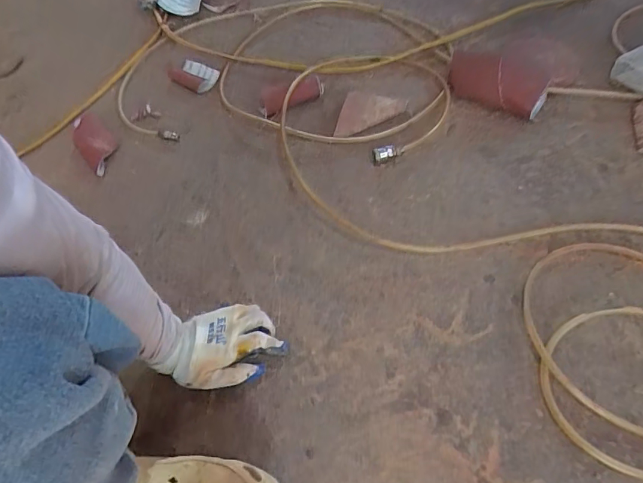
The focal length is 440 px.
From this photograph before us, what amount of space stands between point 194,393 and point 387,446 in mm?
234

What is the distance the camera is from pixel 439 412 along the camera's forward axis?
500mm

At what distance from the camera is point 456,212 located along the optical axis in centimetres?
64.5

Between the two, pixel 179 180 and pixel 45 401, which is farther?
pixel 179 180

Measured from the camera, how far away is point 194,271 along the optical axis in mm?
638

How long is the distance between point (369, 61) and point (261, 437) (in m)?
0.70

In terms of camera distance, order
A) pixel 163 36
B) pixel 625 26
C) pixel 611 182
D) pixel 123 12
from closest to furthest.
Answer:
1. pixel 611 182
2. pixel 625 26
3. pixel 163 36
4. pixel 123 12

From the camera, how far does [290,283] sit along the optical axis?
618 millimetres

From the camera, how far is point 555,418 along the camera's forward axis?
1.581 feet

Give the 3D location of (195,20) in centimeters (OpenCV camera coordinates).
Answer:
(-29.7, -52.1, 104.5)

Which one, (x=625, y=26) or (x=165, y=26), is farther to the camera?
(x=165, y=26)

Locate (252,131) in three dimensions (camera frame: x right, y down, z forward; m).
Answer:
(-0.126, -0.200, 0.809)

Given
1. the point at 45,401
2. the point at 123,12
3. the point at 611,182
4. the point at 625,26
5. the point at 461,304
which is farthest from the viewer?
the point at 123,12

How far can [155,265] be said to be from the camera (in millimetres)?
664

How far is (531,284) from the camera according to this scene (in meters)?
0.57

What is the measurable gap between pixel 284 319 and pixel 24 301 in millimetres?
418

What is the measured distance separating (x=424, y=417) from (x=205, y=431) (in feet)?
0.83

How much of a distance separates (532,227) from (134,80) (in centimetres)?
80.7

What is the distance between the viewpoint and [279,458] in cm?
49.5

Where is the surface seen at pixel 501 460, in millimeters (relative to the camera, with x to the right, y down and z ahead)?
(189, 230, 466)

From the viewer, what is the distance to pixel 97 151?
79.7 cm

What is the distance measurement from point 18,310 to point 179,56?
89.6 cm

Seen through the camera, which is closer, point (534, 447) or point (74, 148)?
point (534, 447)
